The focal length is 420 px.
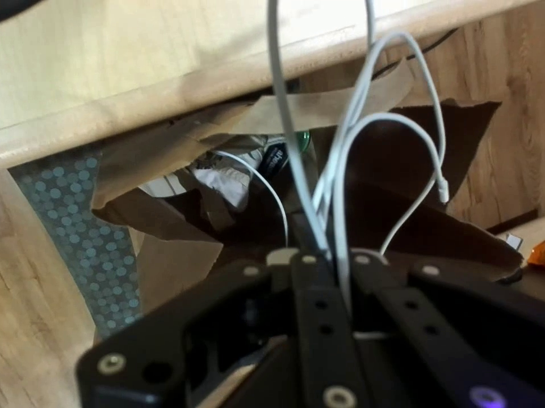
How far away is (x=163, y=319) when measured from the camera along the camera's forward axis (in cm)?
9.7

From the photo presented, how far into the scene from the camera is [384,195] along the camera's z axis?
412 mm

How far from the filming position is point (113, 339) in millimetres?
91

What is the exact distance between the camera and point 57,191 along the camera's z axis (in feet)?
1.791

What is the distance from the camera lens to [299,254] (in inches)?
5.30

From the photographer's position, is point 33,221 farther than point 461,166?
Yes

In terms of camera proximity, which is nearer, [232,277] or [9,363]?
[232,277]

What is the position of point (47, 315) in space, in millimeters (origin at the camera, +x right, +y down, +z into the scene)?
(-583, 290, 1036)

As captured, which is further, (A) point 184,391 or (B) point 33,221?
(B) point 33,221

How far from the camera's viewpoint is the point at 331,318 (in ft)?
0.311

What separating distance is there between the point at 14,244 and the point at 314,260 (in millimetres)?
1061

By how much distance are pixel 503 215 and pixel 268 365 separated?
159.9 centimetres

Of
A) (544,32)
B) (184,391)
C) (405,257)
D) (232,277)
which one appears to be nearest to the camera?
(184,391)

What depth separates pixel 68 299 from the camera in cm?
104.3

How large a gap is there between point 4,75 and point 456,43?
125.6 cm

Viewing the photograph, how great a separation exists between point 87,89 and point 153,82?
0.142 feet

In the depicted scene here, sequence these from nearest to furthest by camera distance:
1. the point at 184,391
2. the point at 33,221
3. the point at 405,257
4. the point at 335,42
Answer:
the point at 184,391
the point at 335,42
the point at 405,257
the point at 33,221

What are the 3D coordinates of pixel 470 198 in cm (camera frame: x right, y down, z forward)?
(64.2, -1.9, 141.7)

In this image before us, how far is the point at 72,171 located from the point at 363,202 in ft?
1.242

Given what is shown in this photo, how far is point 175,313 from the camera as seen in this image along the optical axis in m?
0.100

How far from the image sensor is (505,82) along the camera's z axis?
132.4cm

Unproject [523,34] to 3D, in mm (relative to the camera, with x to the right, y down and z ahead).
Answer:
(739, -503, 1298)

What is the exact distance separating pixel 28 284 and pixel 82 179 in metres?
0.625
